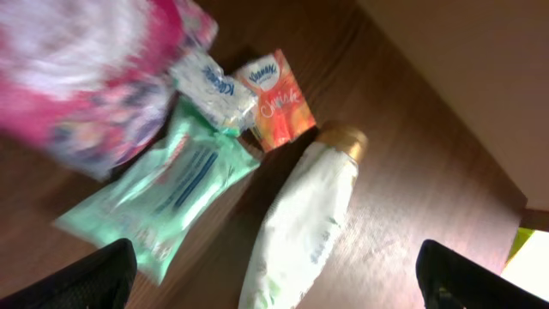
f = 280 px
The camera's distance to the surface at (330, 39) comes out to 0.303 metres.
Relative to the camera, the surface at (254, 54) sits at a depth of 0.266 metres.
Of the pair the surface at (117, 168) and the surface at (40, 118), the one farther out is the surface at (117, 168).
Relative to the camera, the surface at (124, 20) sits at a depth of 0.169 metres.
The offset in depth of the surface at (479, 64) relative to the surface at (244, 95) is 0.110 metres.
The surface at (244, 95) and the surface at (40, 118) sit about 0.121 metres from each other.
